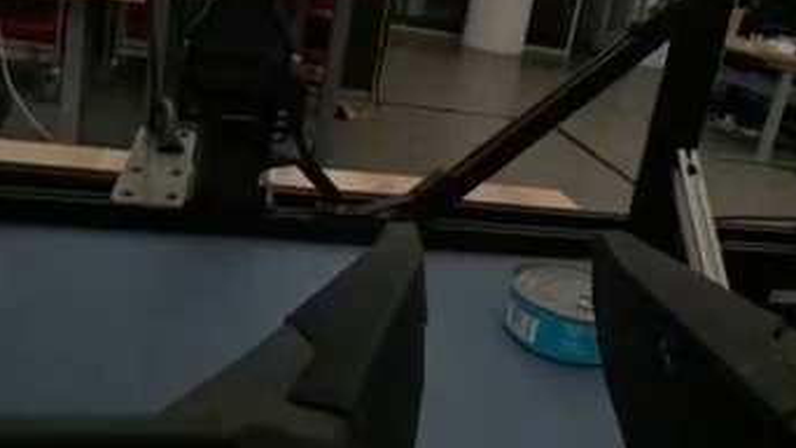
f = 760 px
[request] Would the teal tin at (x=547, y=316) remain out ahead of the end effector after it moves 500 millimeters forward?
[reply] no
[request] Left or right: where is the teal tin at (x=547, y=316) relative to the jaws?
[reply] right
